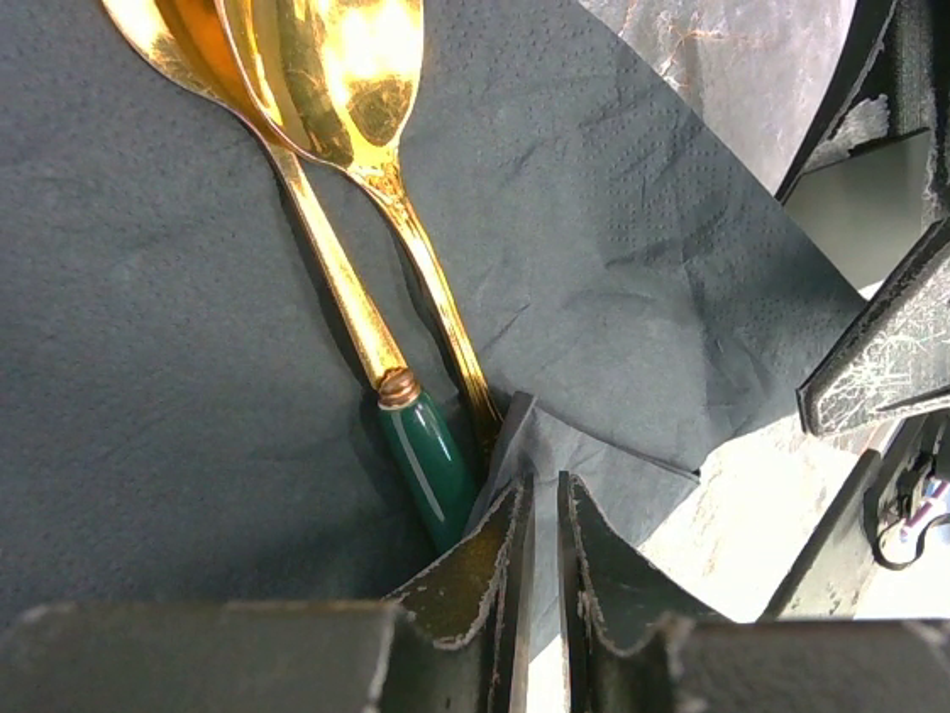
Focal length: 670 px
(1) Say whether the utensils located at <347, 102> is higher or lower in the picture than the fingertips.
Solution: higher
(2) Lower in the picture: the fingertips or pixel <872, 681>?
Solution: pixel <872, 681>
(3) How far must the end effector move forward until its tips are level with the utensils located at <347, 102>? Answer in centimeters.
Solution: 2.0
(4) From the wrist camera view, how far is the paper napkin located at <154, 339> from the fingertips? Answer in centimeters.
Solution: 8.2
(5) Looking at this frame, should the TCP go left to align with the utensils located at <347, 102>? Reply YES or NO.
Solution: YES
